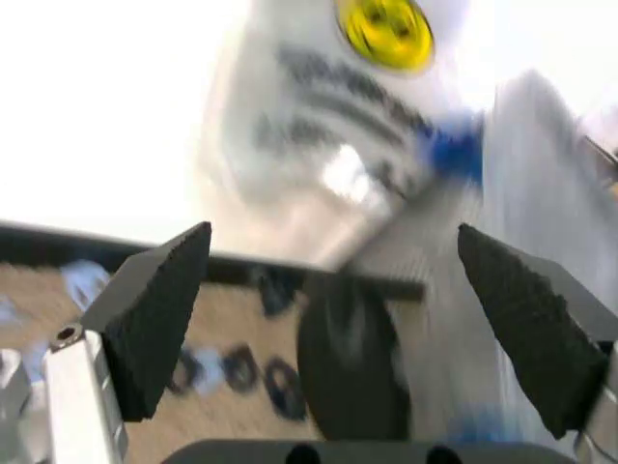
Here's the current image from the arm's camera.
Q: How far away does the spot at (224, 322) sit from the point where this was shot? No need to be exact. Answer in a sentence.
A: The camera is separated from the spot at (224, 322) by 19 in.
Q: How far away does the spot at (245, 137) sit from the point where this was shot? No need to be exact. Answer in a sentence.
A: The camera is separated from the spot at (245, 137) by 13 in.
Q: How far away does the spot at (384, 64) sit from the point where this was shot? No need to be exact. Answer in a sentence.
A: The camera is separated from the spot at (384, 64) by 15 in.
Q: How far away does the spot at (120, 226) sit from the point where this was shot? No need to be exact. Answer in a sentence.
A: The camera is separated from the spot at (120, 226) by 16 in.
Q: How far away does the spot at (30, 349) sit from the point where this was shot? No need to be exact. Answer in a sentence.
A: The camera is separated from the spot at (30, 349) by 14 in.
Q: How far away does the spot at (296, 166) sit from the point where this was shot? No need to be exact. Answer in a sentence.
A: The camera is separated from the spot at (296, 166) by 16 in.
